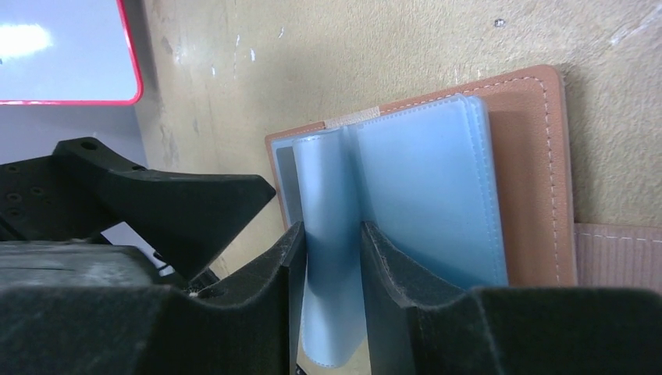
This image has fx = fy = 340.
<question>Compute the depth of point 400,58 in camera coordinates. Tell me briefly.</question>
<answer>Roughly 12.0 centimetres from the viewpoint.</answer>
<question>Camera-to-point 293,230 range? Tell me briefly.</question>
<answer>The camera is 12.9 centimetres from point 293,230.</answer>
<question>For point 294,230 and point 621,29, how much farther from the camera is the first? Tell me briefly.</question>
<answer>It's 5.7 centimetres farther away.</answer>
<question>Which has the larger depth value, point 275,301 or point 226,234? Tell me briefly.</question>
<answer>Point 226,234 is more distant.</answer>
<question>Please report the distance between the lens and point 545,180. Tell me briefly.</question>
<answer>Around 8.9 centimetres.</answer>
